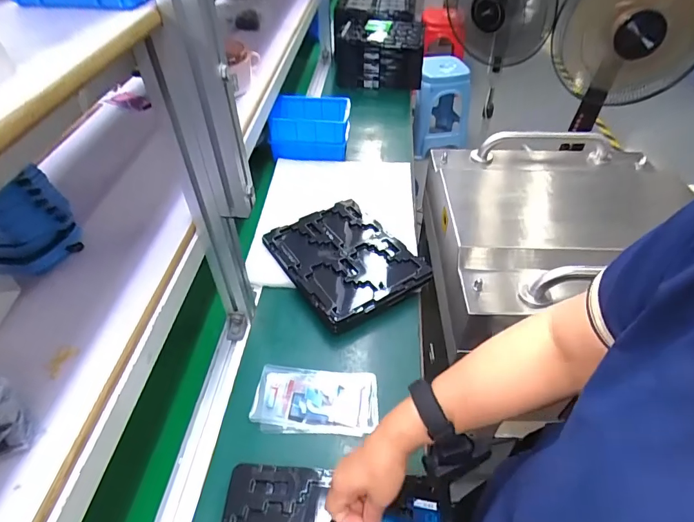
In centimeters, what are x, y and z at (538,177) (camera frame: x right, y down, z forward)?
(41.3, -18.1, 91.0)

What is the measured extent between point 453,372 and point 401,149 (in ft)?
2.699

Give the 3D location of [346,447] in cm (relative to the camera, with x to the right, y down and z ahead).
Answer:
(0.0, 26.3, 59.4)

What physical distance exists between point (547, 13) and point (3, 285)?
7.578 ft

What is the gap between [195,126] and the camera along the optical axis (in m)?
0.469

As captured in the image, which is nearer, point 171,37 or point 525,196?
point 171,37

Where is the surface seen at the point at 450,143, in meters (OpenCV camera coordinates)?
(0.621, -0.706, 2.523)

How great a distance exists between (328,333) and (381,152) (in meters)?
0.588

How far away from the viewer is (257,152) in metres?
1.063

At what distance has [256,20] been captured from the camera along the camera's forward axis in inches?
43.74

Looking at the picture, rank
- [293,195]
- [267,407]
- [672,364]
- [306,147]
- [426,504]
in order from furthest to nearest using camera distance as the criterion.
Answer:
[293,195]
[306,147]
[267,407]
[426,504]
[672,364]

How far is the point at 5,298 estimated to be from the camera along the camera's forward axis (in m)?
0.470

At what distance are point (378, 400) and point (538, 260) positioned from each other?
14.43 inches

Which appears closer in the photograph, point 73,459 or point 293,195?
point 73,459

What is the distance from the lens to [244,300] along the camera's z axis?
71.3 centimetres

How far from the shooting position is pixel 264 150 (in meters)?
1.060

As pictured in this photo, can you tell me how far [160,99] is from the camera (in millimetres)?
453

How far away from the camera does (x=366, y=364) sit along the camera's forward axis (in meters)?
0.692

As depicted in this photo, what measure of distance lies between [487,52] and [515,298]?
67.64 inches

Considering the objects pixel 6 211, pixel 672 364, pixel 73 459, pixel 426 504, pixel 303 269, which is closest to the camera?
pixel 672 364

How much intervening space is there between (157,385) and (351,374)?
30.7 centimetres

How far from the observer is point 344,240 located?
83.9cm

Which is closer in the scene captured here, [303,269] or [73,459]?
[73,459]
